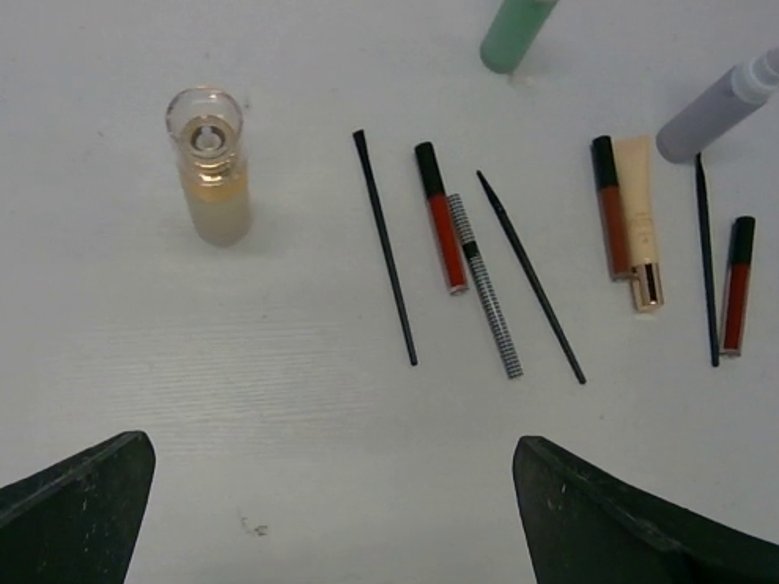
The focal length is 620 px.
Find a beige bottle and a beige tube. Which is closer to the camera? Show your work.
Beige bottle: pixel (202, 114), depth ≈ 27.8 cm
Beige tube: pixel (633, 156), depth ≈ 42.9 cm
Depths: 27.8 < 42.9
Answer: beige bottle
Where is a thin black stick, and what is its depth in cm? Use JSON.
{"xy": [359, 136], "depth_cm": 40.9}
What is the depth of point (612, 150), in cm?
43.4
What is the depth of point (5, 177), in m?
0.374
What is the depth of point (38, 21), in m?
0.392
